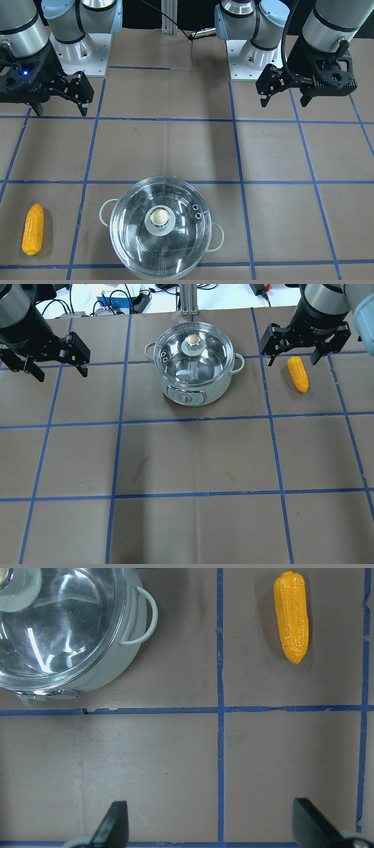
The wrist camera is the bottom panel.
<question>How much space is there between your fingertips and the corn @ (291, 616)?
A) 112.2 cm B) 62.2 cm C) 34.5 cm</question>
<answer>C</answer>
